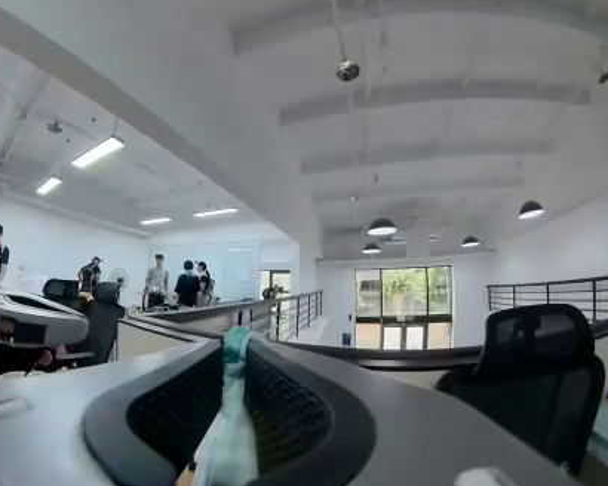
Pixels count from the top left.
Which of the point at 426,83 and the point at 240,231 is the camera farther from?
point at 240,231

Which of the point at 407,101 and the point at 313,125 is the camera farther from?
point at 313,125

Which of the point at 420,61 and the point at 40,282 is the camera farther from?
point at 40,282

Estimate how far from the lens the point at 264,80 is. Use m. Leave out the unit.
2.51

